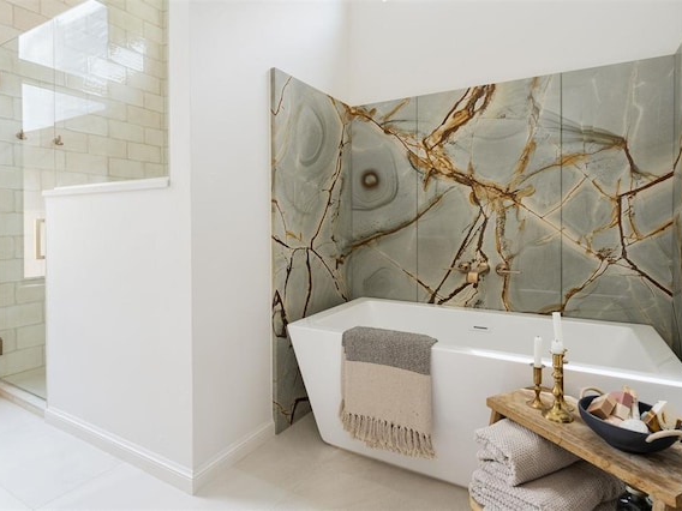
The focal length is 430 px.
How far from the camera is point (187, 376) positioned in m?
1.93

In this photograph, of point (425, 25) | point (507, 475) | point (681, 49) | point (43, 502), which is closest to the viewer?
point (507, 475)

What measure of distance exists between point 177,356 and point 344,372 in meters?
0.77

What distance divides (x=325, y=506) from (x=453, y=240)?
5.60 feet

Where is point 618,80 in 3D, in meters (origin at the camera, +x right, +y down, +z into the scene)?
(1.49, -0.94, 2.35)

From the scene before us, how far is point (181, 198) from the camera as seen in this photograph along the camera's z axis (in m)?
1.90

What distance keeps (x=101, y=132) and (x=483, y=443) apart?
2.46 metres

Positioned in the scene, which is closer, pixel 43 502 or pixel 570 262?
pixel 43 502

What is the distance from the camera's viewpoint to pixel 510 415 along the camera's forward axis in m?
1.45

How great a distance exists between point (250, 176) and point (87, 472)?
1.63 m

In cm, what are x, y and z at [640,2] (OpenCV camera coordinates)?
(158, -133, 231)

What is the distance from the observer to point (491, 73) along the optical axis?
269 centimetres

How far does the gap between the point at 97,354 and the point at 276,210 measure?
1206 mm

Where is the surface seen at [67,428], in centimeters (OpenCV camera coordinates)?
(-152, 97, 239)

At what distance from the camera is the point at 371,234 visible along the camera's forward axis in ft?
10.2

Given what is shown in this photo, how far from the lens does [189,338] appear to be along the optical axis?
75.3 inches

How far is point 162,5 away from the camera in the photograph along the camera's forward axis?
6.44ft

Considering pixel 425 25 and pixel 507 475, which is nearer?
pixel 507 475

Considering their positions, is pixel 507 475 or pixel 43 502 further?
pixel 43 502

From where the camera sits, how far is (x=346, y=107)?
3113mm

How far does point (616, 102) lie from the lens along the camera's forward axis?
7.75 feet

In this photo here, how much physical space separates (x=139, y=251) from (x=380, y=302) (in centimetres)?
154

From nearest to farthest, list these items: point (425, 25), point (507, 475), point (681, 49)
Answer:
point (507, 475), point (681, 49), point (425, 25)
